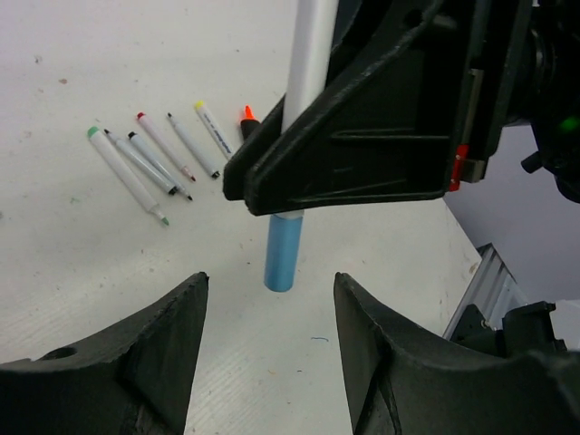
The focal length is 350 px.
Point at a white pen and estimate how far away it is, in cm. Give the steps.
Location: (198, 151)
Endpoints: (168, 113), (217, 177)
Apparent span = √((217 - 168)² + (177 - 113)²) = 81 px
True span ≈ 8.8 cm
Distance from the camera = focal length · true span / apparent span = 350 · 8.8 / 81 = 38.0 cm
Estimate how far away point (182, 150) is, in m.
0.380
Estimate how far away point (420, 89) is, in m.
0.131
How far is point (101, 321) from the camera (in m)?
0.272
